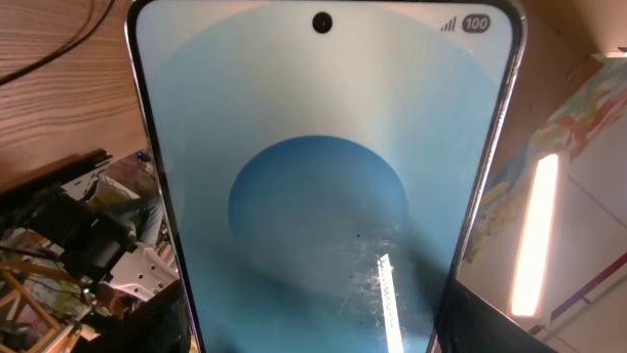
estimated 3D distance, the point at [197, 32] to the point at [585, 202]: 311.7 cm.
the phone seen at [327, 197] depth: 7.5 cm.
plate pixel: Not in this picture.
